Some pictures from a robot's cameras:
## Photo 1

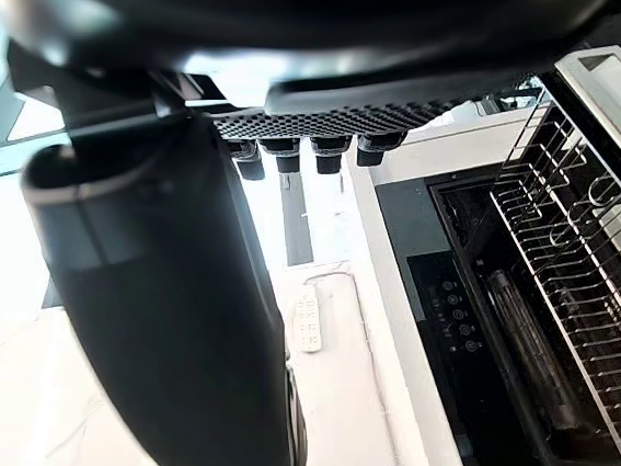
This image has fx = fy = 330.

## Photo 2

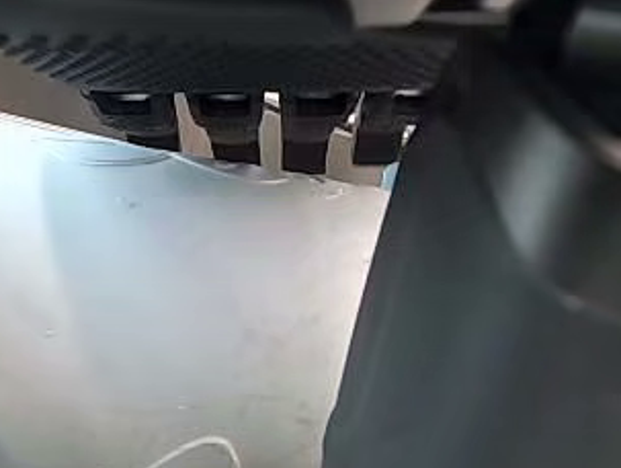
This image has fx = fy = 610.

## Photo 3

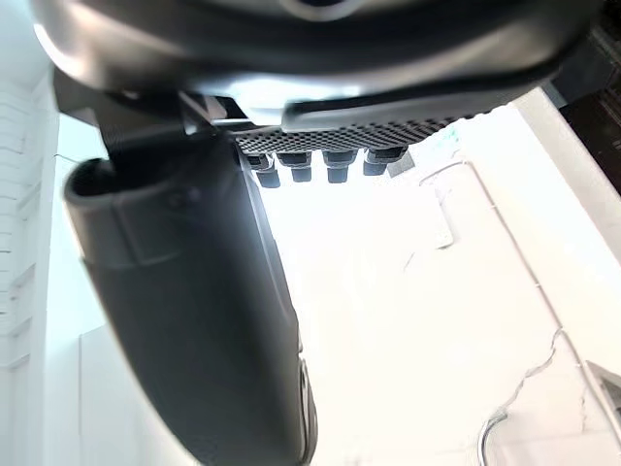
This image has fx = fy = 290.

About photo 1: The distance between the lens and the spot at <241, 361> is 6 centimetres.
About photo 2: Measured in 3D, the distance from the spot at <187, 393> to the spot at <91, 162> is 4 centimetres.
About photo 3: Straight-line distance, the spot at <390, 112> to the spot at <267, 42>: 3 centimetres.
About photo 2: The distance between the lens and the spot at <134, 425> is 8 centimetres.
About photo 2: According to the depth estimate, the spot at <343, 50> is 6 centimetres from the camera.
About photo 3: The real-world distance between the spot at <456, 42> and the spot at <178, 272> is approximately 6 centimetres.
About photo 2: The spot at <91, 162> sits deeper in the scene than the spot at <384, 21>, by 4 centimetres.
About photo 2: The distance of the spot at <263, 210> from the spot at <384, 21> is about 5 centimetres.
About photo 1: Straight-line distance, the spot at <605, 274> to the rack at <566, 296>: 7 centimetres.
